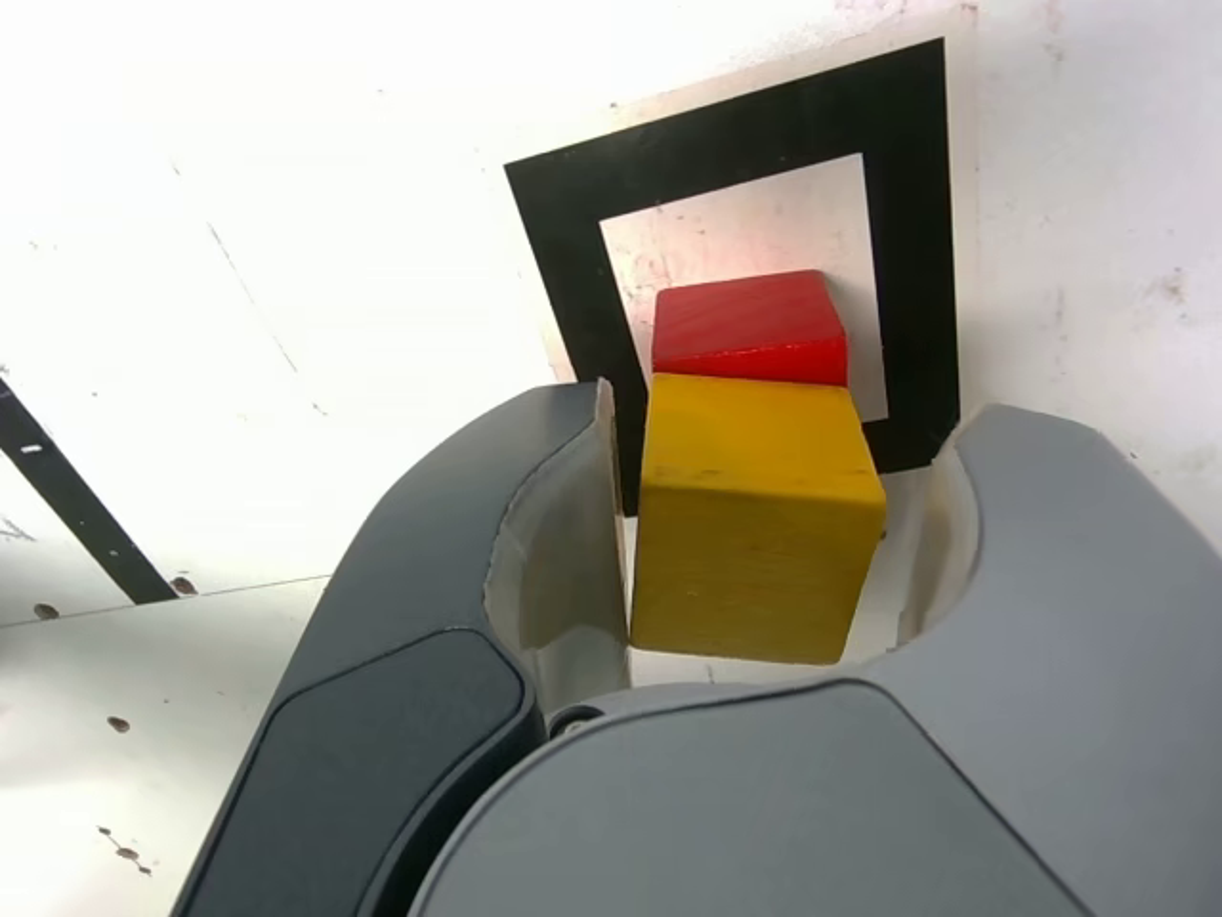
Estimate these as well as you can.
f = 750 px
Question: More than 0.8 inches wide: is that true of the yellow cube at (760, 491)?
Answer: yes

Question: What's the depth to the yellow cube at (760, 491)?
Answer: 4.6 inches

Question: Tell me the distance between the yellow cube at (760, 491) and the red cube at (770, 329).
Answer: 2.0 inches

